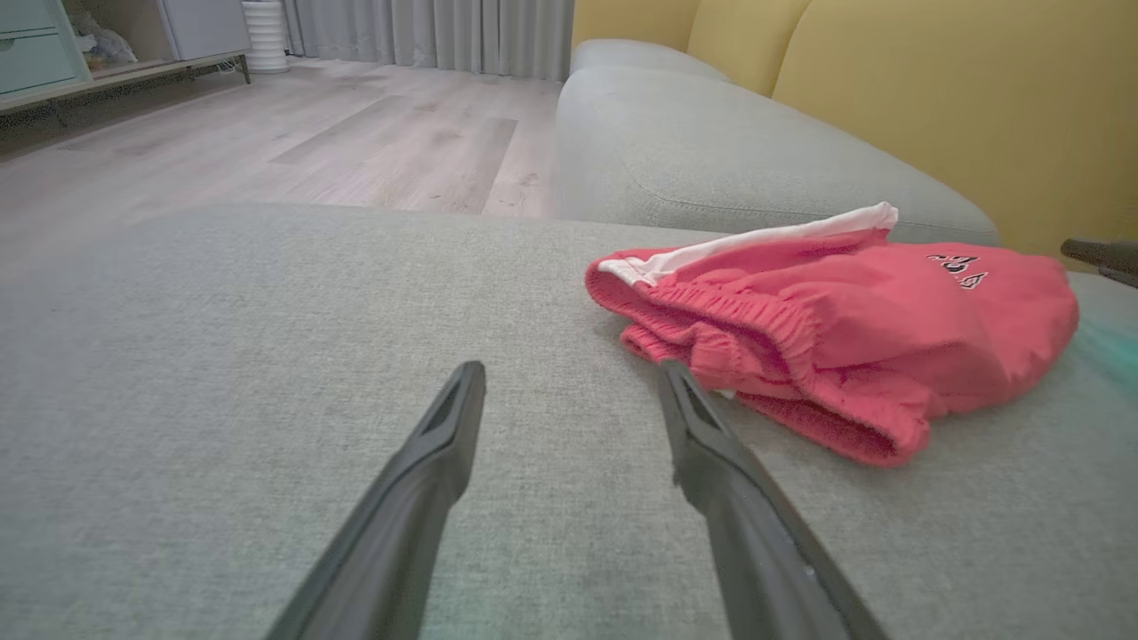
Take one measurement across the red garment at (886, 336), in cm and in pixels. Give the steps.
Physical span ≈ 18.1 cm
Endpoints: (630, 250), (1031, 385)
Apparent span = √((1031 − 630)² + (385 − 250)²) = 423 px
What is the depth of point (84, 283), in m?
0.216
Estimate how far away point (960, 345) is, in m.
0.146
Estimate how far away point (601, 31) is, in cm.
227.7
